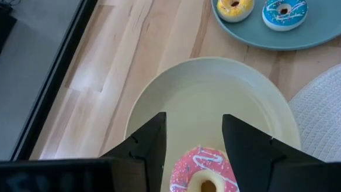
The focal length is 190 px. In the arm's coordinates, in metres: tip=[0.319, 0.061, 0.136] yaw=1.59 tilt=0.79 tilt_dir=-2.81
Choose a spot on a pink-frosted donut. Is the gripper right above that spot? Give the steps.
Pink-frosted donut: at (202, 171)
Going straight down, the gripper lands at: (221, 144)
Offset right in the picture ≈ -0.018 m
Offset up in the picture ≈ -0.029 m
Picture right, in the arm's axes = (cos(yaw), sin(yaw)) = (cos(1.59), sin(1.59)) = (-0.019, 1.000)
Picture up, in the arm's axes = (-sin(yaw), cos(yaw)) = (-1.000, -0.019)
Move = offset right * picture right + offset up * picture up = -0.018 * (-0.019, 1.000) + (-0.029) * (-1.000, -0.019) = (0.029, -0.017) m
Target = tip + move = (0.319, 0.061) + (0.029, -0.017) = (0.348, 0.044) m
Distance to move = sqrt(0.029^2 + (-0.017)^2) = 0.034 m
Lined up (within 0.02 m)? 0.034 >= 0.02, so no
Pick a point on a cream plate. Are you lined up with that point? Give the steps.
Cream plate: at (184, 92)
Going straight down, the gripper lands at: (221, 144)
Offset right in the picture ≈ -0.042 m
Offset up in the picture ≈ 0.067 m
Picture right, in the arm's axes = (cos(yaw), sin(yaw)) = (cos(1.59), sin(1.59)) = (-0.019, 1.000)
Picture up, in the arm's axes = (-sin(yaw), cos(yaw)) = (-1.000, -0.019)
Move = offset right * picture right + offset up * picture up = -0.042 * (-0.019, 1.000) + 0.067 * (-1.000, -0.019) = (-0.066, -0.043) m
Target = tip + move = (0.319, 0.061) + (-0.066, -0.043) = (0.253, 0.018) m
Distance to move = sqrt((-0.066)^2 + (-0.043)^2) = 0.079 m
Lined up (within 0.02 m)? 0.079 >= 0.02, so no
